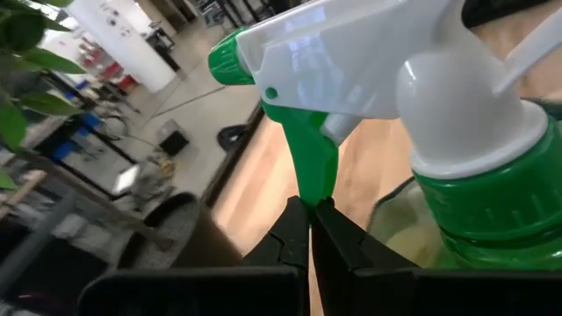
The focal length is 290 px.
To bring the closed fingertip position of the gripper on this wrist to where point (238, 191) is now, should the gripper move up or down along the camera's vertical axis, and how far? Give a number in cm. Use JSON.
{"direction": "down", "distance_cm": 3.1}

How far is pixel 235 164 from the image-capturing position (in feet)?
1.684

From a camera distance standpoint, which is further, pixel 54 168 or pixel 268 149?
pixel 268 149

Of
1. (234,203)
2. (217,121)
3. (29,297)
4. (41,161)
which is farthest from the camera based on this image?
(217,121)

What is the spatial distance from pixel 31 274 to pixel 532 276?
2819 millimetres

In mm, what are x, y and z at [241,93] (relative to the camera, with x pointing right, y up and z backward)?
(-494, 797, -3378)

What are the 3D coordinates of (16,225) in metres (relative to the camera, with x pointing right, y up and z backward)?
(-2.315, -0.560, -2.438)

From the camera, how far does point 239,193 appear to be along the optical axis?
44.9 cm

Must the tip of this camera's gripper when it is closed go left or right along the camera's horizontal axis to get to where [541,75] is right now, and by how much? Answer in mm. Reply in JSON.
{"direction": "right", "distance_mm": 253}

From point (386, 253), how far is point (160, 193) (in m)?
2.972

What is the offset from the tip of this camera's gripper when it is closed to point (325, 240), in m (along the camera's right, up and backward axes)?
(0.002, -0.003, 0.030)

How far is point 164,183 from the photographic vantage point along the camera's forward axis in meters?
2.853

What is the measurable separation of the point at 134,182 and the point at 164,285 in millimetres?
3526

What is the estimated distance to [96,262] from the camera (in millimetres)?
2325

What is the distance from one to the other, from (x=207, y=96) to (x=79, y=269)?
2.590 meters

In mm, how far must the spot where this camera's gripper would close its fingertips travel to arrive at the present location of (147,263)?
265

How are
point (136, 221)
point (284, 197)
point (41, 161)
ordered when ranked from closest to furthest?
point (41, 161) → point (136, 221) → point (284, 197)

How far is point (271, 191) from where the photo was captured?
406mm

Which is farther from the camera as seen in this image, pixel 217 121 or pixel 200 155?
pixel 217 121

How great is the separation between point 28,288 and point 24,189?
726 mm

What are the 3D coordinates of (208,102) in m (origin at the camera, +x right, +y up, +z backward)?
(-1.018, 0.793, -3.860)

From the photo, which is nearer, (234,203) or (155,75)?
(234,203)

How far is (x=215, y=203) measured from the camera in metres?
0.469

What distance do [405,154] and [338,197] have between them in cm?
8.8

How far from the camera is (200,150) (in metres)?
2.944

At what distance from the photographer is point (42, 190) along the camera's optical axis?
8.306 feet

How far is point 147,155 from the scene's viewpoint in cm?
339.0
